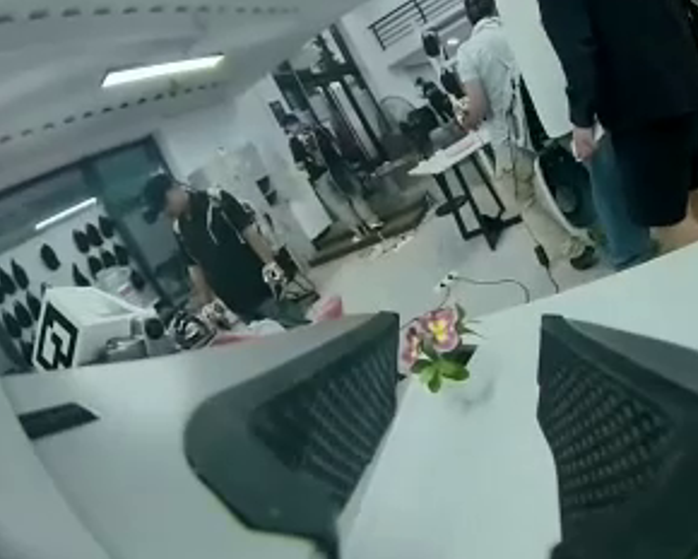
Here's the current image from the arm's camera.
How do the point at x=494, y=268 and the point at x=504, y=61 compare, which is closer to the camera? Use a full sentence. Comparing the point at x=494, y=268 with the point at x=504, y=61, the nearer to the camera is the point at x=504, y=61.
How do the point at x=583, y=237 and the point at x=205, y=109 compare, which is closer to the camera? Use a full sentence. Comparing the point at x=583, y=237 with the point at x=205, y=109, the nearer to the camera is the point at x=583, y=237.
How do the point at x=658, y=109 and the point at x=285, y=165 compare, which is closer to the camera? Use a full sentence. Comparing the point at x=658, y=109 with the point at x=285, y=165, the nearer to the camera is the point at x=658, y=109.
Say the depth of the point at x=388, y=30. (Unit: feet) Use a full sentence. The photo places the point at x=388, y=30 at a depth of 15.3 ft.
